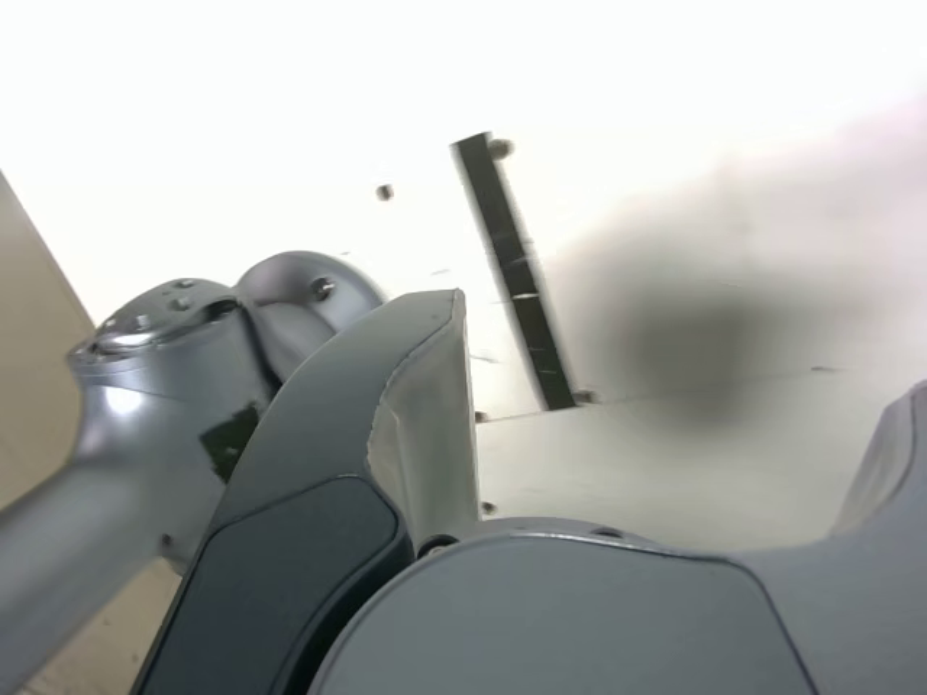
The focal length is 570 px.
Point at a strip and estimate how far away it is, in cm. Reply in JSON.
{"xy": [514, 275], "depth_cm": 28.6}
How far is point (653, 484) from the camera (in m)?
0.318
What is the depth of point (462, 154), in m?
0.266
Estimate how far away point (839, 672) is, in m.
0.049
